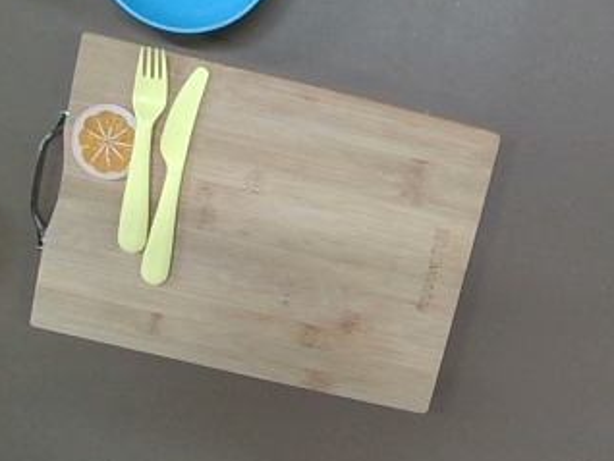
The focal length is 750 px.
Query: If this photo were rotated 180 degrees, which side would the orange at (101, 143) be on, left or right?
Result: right
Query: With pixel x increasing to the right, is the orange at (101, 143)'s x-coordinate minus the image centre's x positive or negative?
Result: negative
